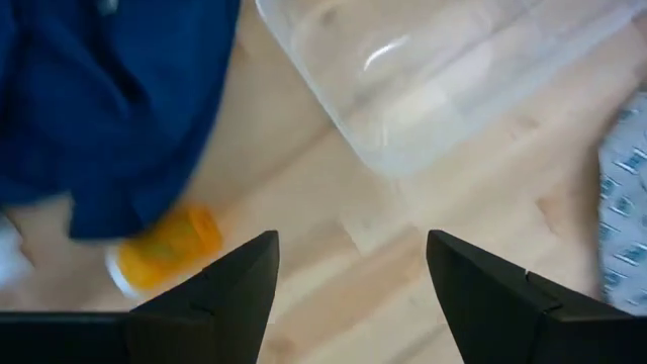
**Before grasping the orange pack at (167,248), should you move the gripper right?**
No.

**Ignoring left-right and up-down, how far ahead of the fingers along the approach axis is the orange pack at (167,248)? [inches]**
Approximately 4.2 inches.

